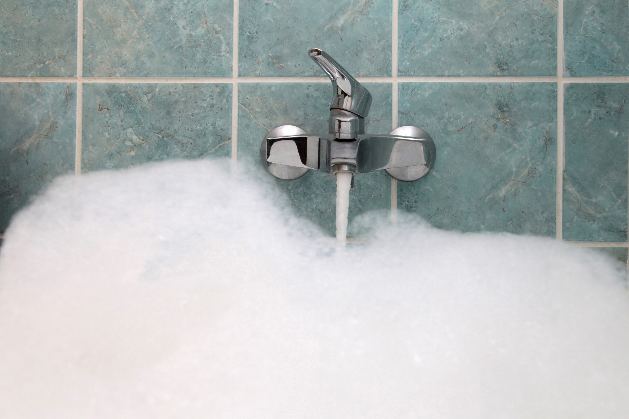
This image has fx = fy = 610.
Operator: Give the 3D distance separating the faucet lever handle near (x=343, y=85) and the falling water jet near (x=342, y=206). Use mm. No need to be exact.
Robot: 146
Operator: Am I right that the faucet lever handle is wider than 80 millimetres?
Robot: No.
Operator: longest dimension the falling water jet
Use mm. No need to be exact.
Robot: 93
